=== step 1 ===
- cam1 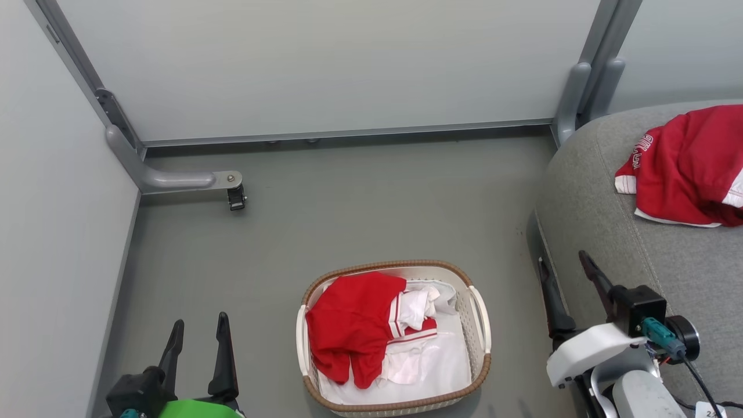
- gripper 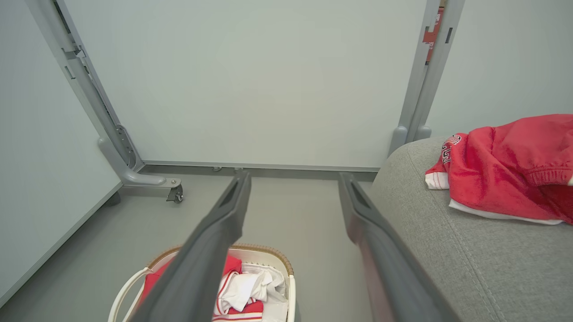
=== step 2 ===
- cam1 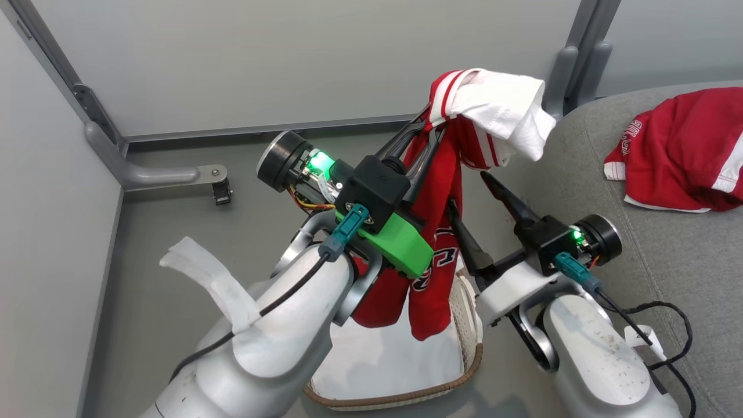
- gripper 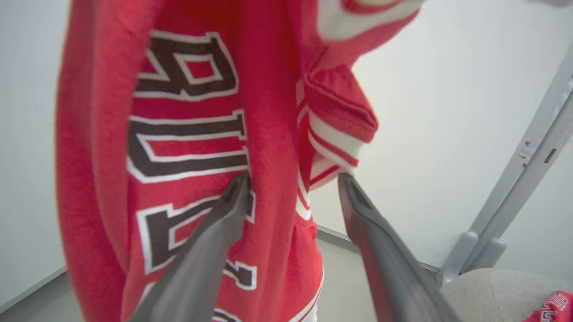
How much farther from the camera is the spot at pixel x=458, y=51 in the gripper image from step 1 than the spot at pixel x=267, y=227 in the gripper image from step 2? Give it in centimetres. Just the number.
42.9
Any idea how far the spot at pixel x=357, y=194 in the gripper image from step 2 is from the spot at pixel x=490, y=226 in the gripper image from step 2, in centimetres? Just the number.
70.2
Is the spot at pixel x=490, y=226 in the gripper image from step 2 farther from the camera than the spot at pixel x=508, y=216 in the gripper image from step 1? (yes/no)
Yes.
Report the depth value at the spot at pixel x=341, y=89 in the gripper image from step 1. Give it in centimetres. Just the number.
62.1
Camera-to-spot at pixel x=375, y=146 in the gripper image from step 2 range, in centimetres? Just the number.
59.1
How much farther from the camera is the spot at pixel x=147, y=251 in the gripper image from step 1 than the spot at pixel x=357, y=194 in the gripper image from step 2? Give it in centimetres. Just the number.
53.1
